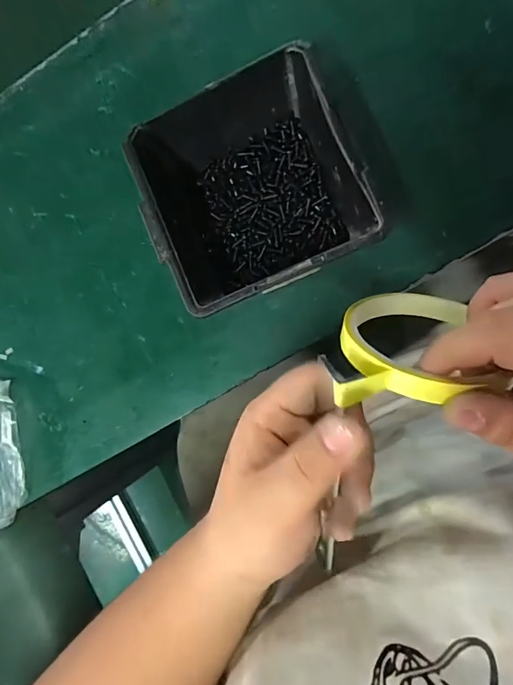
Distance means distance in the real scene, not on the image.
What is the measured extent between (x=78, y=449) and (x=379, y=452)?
0.22m

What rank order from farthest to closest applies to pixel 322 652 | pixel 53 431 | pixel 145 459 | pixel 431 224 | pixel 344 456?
pixel 145 459
pixel 53 431
pixel 431 224
pixel 322 652
pixel 344 456

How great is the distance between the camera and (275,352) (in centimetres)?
28.4

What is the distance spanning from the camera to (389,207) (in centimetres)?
27.5

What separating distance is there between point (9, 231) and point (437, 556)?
364 millimetres

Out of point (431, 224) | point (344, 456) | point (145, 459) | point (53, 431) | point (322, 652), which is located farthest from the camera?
point (145, 459)

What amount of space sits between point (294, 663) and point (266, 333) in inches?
7.26

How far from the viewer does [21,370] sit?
31.1cm

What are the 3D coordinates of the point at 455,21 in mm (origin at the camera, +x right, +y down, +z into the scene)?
(129, -209, 266)

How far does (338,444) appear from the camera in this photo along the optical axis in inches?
6.30

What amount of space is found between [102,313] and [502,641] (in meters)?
0.30

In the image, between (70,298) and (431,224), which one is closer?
(431,224)

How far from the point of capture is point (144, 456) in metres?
0.55

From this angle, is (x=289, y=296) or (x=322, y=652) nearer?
(x=322, y=652)

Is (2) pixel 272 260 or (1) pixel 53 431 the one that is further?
(1) pixel 53 431

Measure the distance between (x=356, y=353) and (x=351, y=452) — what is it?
2.07 inches

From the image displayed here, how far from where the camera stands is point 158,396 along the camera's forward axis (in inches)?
11.62

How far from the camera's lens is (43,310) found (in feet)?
1.04

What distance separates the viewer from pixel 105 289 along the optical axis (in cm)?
30.1

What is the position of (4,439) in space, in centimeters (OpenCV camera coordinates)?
(-18.6, 7.1, 30.1)

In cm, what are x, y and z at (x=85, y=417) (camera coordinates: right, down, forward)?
(-12.7, 5.6, 30.4)

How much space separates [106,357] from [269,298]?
12.8cm

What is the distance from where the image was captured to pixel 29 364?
0.31m
